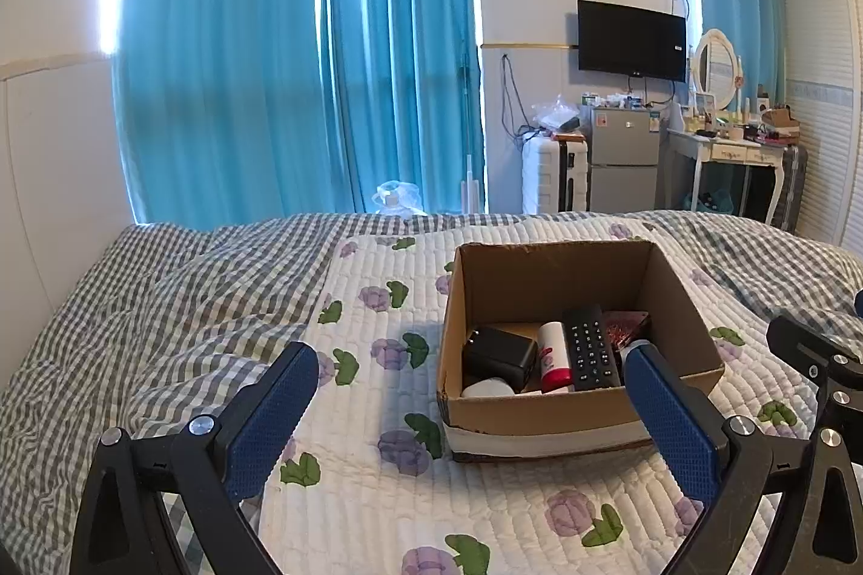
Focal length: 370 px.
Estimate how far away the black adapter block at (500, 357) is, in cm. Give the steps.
True size ~ 4.7 cm
Endpoints: (494, 378), (508, 332)
Size in the image = sqrt((508 - 494)**2 + (378 - 332)**2) = 48 px
Distance from the camera = focal length * true size / size in the image = 370 * 4.7 / 48 = 36.2 cm
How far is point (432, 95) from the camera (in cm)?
212.6
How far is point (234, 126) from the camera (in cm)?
112.4
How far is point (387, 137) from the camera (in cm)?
222.1
